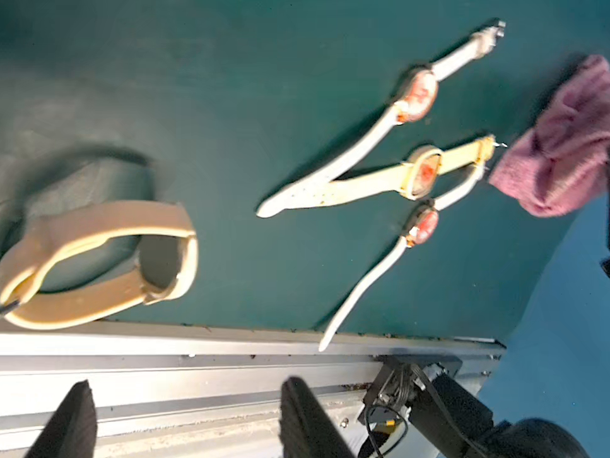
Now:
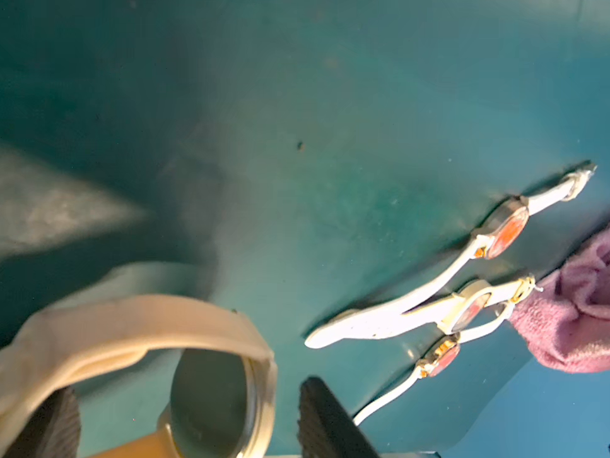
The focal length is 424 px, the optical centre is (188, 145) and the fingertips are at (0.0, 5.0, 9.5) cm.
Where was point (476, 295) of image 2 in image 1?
[422, 158]
